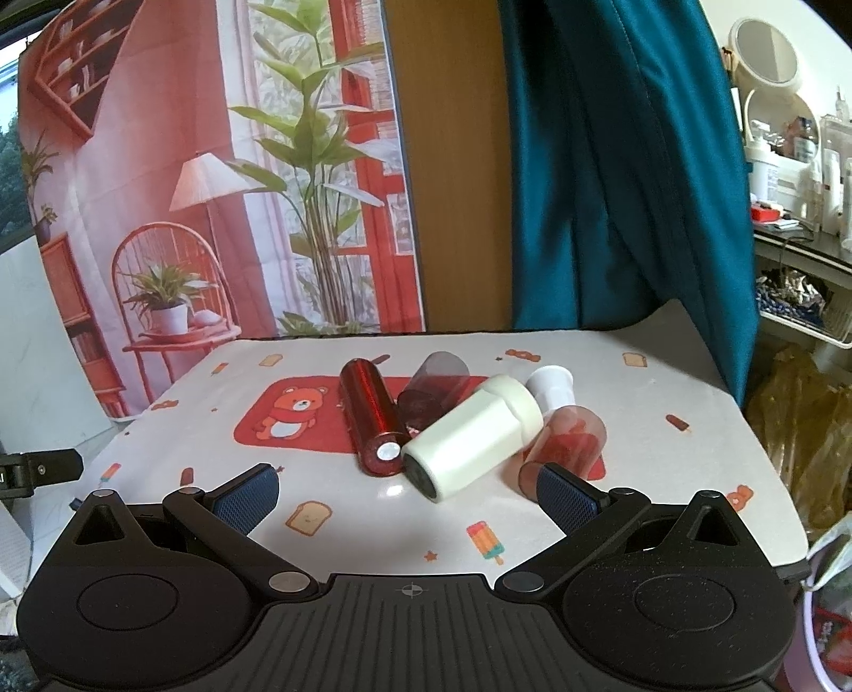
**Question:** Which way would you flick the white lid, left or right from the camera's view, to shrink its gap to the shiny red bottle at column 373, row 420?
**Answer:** left

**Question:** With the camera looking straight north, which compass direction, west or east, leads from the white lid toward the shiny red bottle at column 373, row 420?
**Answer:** west

